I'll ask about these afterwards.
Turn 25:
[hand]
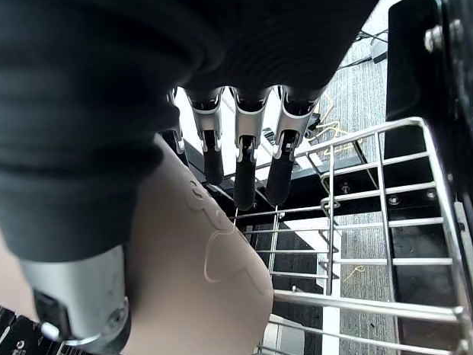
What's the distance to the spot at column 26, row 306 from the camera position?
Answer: 6.6 cm
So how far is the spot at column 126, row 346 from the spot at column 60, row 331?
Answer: 2.6 cm
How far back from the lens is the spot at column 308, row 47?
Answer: 6.8 cm
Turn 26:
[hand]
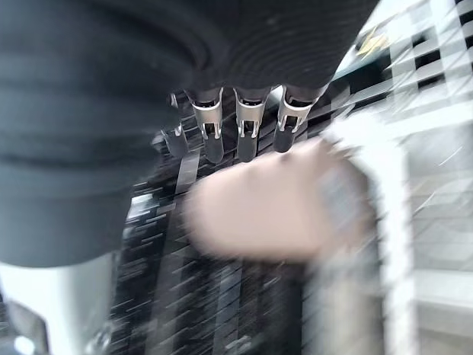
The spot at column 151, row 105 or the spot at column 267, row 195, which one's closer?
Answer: the spot at column 151, row 105
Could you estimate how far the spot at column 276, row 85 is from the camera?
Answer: 8.5 cm
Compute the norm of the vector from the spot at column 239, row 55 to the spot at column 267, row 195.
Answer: 9.6 cm
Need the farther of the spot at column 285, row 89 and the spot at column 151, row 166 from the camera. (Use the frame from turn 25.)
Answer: the spot at column 285, row 89
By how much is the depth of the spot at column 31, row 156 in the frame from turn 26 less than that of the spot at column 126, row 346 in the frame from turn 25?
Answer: 2.3 cm
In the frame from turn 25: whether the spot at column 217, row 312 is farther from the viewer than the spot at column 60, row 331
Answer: yes
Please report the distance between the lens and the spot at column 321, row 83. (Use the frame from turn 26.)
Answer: 8.3 cm
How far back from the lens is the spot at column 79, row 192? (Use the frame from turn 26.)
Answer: 7.6 cm
